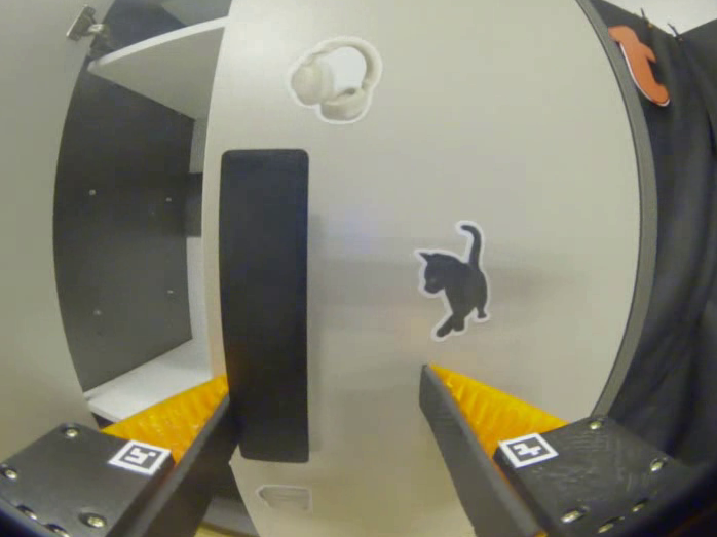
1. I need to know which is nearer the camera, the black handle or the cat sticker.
The black handle.
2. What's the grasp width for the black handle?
3.1 cm.
